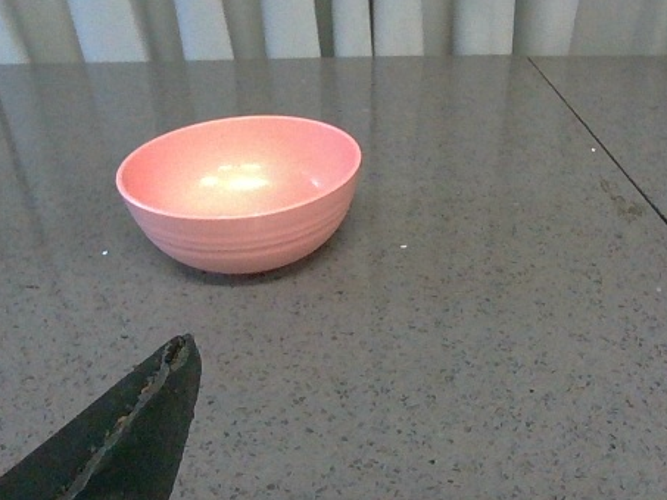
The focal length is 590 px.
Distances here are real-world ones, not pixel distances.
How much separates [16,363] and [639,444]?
0.918 ft

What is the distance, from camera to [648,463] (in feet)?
0.73

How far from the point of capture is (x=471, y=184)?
1.387 ft

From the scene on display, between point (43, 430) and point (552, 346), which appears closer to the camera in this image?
point (43, 430)

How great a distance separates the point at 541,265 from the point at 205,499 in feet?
0.71

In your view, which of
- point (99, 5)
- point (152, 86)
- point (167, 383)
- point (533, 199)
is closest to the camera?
point (167, 383)

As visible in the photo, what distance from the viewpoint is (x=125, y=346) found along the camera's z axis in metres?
0.30

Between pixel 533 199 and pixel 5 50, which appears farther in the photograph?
pixel 5 50

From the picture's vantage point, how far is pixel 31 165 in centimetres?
48.2

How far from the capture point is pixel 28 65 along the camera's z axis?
712mm

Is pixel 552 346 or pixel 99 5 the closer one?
pixel 552 346

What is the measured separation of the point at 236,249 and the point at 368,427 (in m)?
0.11

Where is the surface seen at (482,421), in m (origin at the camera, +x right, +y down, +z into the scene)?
(0.062, 0.071, 0.245)

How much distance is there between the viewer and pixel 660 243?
1.141 feet

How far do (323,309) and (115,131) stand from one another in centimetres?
32.7

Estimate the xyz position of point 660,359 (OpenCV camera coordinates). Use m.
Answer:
(0.154, 0.052, 0.268)

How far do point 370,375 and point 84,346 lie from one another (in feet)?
0.47

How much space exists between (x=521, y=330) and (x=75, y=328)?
0.23m

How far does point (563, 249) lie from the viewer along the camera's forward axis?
34.8 cm

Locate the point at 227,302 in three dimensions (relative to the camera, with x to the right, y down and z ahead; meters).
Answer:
(-0.057, 0.028, 0.323)

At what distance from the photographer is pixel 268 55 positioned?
28.33 inches

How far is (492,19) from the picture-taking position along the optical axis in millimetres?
682

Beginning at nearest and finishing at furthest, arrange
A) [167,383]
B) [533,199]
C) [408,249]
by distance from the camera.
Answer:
1. [167,383]
2. [408,249]
3. [533,199]
